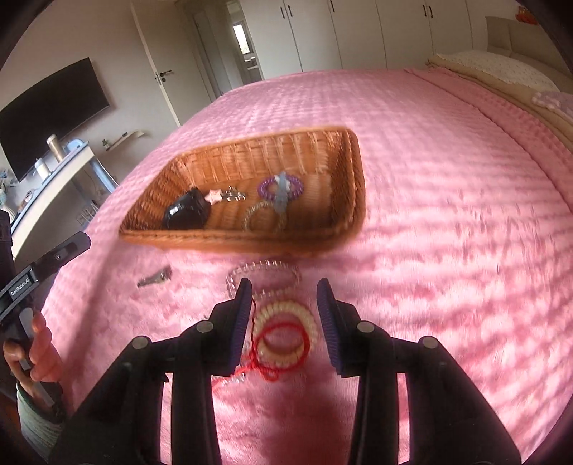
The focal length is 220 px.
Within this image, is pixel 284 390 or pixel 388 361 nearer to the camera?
pixel 388 361

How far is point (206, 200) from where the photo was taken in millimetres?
263

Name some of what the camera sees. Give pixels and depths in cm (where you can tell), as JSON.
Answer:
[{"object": "clear spiral bracelet", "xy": [263, 277]}, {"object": "cream spiral tie", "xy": [285, 334]}, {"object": "wicker basket", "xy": [355, 172], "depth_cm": 18.9}, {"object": "black watch", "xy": [186, 213], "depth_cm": 23.4}, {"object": "star clip", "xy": [215, 196], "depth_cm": 26.9}, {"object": "clear spiral tie", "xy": [260, 215]}]

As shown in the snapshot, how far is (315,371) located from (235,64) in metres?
4.157

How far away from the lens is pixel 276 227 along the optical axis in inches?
8.95

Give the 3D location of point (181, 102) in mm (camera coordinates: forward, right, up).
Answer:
(1917, -1141, 1434)

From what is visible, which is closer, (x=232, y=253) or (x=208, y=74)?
(x=232, y=253)

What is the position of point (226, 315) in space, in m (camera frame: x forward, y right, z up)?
(0.087, -0.025, -0.035)

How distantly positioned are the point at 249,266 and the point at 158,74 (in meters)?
2.376

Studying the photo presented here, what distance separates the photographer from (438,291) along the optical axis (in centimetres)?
15.4

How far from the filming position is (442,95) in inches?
19.85

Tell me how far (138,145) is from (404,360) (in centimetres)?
218.9

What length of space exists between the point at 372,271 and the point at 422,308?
58 millimetres

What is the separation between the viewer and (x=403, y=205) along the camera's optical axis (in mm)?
227

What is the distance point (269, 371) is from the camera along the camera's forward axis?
0.146 m

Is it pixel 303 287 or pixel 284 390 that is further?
pixel 303 287

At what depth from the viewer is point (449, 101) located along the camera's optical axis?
45.5 cm

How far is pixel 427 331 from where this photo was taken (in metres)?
0.135
